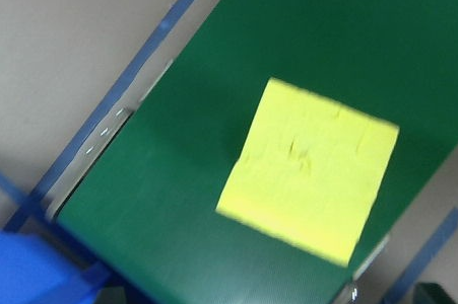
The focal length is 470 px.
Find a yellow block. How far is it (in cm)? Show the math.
Location: (304, 180)
Opposite edges: (245, 144), (374, 198)
Span in pixels = √((374 - 245)² + (198 - 144)²) = 140 px
Actual span ≈ 6.6 cm
Distance from the camera = focal length × actual span / span in pixels = 470 × 6.6 / 140 = 22.2 cm
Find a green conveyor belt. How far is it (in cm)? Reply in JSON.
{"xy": [396, 0], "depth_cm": 25.0}
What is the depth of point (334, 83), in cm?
25.2
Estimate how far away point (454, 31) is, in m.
0.25
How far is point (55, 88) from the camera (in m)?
0.35
